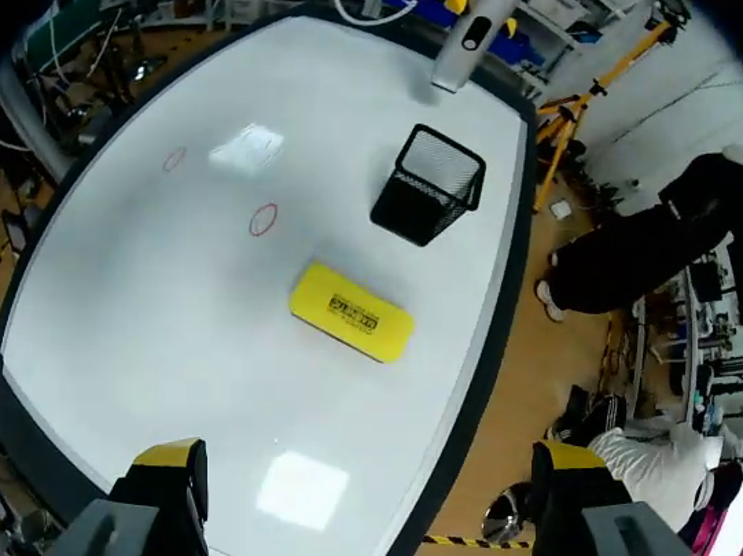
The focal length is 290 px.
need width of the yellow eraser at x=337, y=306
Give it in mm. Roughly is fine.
48 mm.
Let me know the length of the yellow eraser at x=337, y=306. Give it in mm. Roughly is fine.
110 mm.
